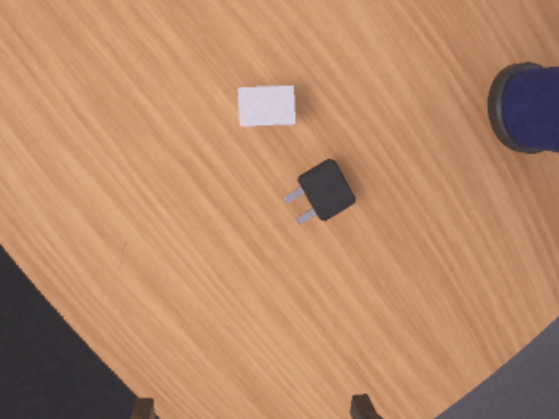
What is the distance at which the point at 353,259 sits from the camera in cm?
43.6

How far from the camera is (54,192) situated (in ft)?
1.273

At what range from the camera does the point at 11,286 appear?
0.724 meters

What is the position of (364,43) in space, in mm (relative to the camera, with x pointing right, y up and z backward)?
(79, 147, -397)

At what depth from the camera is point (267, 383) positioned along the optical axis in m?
0.452

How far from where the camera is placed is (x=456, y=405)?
1.251 meters

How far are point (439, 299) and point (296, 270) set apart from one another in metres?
0.156

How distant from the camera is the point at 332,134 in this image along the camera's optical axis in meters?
0.410

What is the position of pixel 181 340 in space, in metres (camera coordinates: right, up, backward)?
(-0.092, -0.127, -0.432)

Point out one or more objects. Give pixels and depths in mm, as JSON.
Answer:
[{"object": "charger", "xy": [323, 191], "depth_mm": 396}, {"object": "block", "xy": [266, 105], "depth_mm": 369}]

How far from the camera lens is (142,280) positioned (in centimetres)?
41.5

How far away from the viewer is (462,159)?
16.94 inches

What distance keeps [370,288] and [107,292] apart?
25.2 cm
